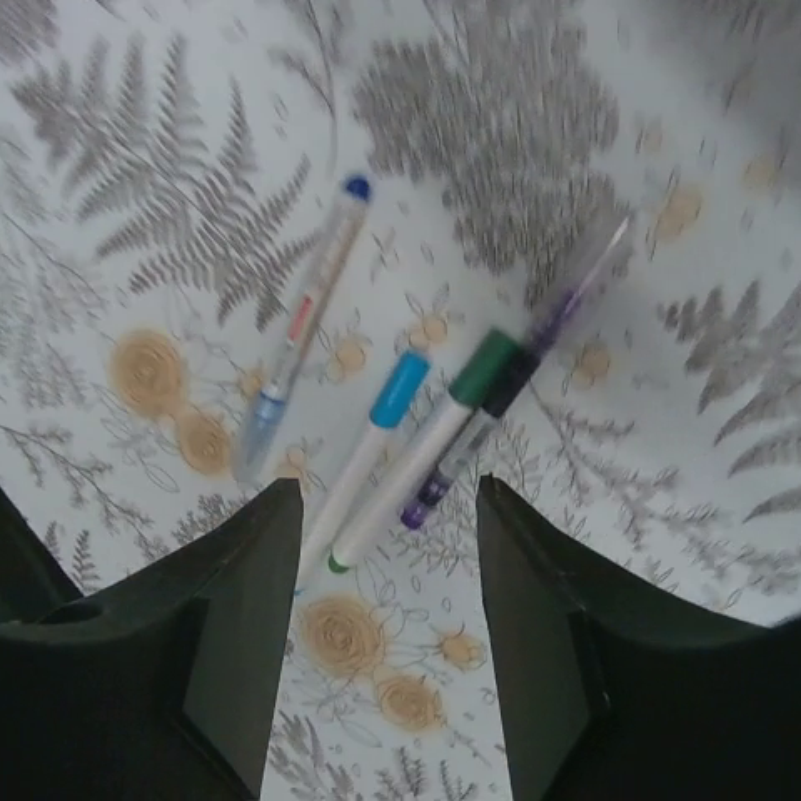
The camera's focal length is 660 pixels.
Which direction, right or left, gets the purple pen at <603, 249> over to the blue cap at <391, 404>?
left
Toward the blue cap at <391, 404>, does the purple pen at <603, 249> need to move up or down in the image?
down
